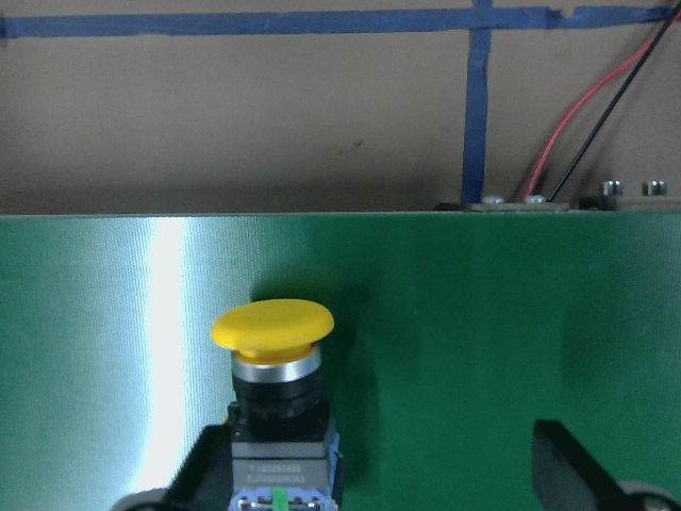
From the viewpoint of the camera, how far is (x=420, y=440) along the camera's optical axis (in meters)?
0.180

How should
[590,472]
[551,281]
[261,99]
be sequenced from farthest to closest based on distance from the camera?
[261,99] > [551,281] > [590,472]

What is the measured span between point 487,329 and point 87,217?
148mm

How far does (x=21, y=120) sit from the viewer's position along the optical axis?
25.0 centimetres

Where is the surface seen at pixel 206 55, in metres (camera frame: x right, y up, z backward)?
(-0.066, 0.097, -0.240)

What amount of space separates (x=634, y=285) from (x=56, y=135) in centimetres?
26.7

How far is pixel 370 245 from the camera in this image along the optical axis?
17.2 cm

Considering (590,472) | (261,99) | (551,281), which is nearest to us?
(590,472)

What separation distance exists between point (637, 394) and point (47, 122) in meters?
0.288

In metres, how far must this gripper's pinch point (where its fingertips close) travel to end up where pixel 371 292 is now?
0.047

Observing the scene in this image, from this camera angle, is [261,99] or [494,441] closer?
[494,441]

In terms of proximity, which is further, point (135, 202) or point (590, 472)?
point (135, 202)

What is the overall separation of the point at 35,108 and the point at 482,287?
0.768 feet

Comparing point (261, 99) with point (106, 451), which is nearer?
point (106, 451)

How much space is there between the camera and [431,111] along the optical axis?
0.235 m

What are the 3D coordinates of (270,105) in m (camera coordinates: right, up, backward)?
(-0.035, 0.073, -0.240)

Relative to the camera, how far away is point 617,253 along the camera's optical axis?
0.548 ft

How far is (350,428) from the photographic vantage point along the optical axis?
18.2 centimetres

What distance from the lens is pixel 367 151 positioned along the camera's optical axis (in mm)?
239

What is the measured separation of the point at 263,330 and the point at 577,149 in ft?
0.566

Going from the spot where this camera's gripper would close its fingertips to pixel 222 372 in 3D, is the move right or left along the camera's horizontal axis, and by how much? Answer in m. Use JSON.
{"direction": "left", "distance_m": 0.056}

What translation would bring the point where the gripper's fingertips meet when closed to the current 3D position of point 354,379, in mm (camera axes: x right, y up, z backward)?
(-7, 13, -19)

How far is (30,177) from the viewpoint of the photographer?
253 millimetres

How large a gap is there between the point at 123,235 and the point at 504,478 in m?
0.163

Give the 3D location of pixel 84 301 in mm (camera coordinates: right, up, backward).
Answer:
(-95, -17, -183)

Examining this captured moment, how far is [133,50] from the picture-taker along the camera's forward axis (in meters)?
0.243

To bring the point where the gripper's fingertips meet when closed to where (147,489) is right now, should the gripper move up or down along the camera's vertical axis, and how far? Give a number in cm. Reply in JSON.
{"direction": "down", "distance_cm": 3.2}
